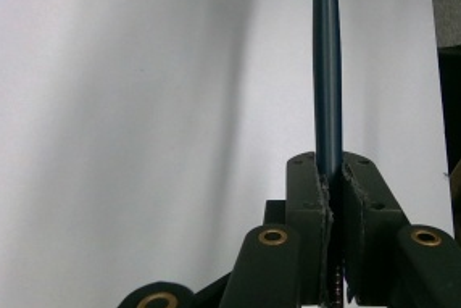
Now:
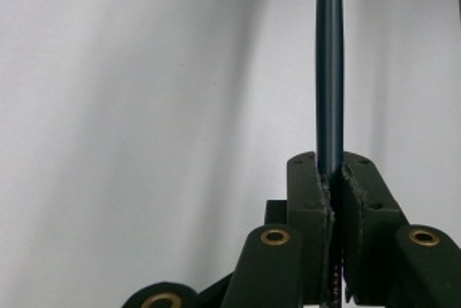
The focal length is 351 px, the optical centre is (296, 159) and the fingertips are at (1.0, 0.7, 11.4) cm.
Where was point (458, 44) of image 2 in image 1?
[431, 35]
